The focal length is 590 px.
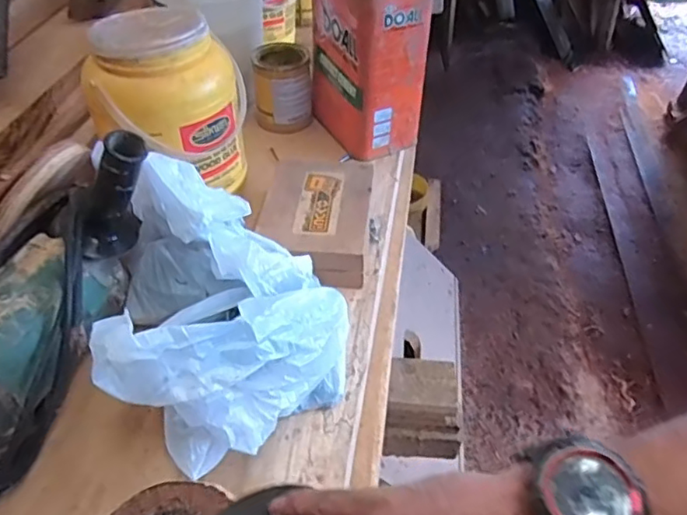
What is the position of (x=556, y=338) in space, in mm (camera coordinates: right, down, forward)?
(624, 237, 1714)

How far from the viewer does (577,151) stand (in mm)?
2407

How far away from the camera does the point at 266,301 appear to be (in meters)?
0.489

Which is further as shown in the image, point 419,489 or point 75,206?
point 75,206

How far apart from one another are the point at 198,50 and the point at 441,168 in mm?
1695

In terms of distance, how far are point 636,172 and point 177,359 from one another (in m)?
2.347

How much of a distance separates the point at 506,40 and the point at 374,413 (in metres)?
2.369

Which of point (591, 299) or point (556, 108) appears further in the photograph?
point (556, 108)

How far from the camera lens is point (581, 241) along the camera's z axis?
2.080 metres

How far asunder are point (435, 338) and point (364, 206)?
100.3 centimetres

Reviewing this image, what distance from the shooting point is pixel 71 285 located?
0.503 meters

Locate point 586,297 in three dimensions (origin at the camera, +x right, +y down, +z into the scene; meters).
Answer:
(0.779, 0.128, 1.874)

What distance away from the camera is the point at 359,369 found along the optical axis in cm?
57.4

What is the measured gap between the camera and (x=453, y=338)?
1.675 m

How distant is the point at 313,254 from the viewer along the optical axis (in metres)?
0.619

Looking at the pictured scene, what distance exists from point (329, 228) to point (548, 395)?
116.5 cm

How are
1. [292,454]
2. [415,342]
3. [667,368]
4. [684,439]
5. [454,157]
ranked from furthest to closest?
[454,157] > [667,368] > [415,342] > [292,454] > [684,439]

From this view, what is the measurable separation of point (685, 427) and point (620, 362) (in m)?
1.602

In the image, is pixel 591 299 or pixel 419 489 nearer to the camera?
pixel 419 489

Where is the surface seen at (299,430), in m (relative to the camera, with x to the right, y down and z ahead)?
(-0.039, 0.153, 0.528)

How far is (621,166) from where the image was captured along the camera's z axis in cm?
236.1

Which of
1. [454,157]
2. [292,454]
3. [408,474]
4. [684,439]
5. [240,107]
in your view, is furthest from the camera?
[454,157]

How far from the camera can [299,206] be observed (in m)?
0.668
